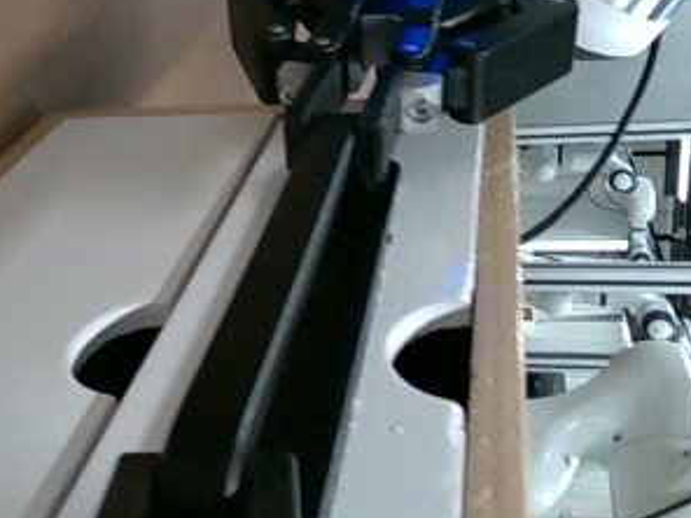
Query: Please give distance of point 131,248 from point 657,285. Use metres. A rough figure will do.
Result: About 1.49 metres, straight-line.
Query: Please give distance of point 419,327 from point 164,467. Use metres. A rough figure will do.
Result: About 0.10 metres, straight-line.
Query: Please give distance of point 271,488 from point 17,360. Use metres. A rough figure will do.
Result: About 0.13 metres, straight-line.
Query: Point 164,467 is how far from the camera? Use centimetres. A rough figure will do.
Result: Maybe 15 centimetres.
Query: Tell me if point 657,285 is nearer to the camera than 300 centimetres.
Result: yes
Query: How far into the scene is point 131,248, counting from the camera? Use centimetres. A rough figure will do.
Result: About 29 centimetres.
